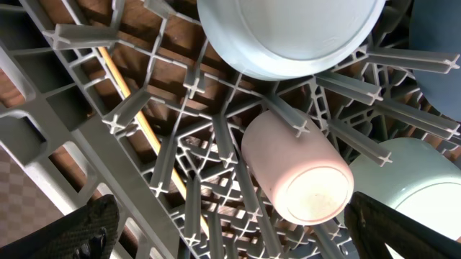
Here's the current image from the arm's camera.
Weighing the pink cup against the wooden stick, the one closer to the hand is the pink cup.
